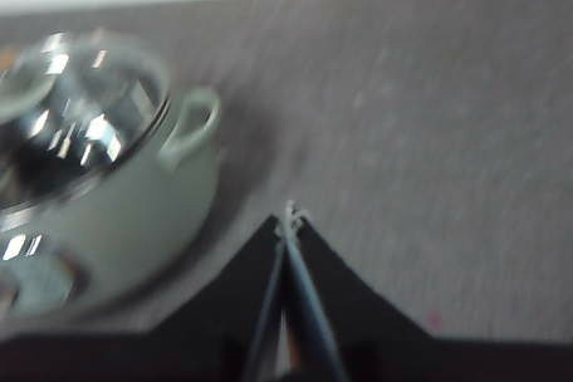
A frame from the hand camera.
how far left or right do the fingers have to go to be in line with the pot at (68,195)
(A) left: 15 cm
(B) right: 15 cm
(A) left: 15 cm
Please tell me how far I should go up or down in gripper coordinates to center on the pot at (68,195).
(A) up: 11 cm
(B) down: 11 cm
(B) down: 11 cm
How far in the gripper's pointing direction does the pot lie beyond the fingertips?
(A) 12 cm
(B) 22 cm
(B) 22 cm
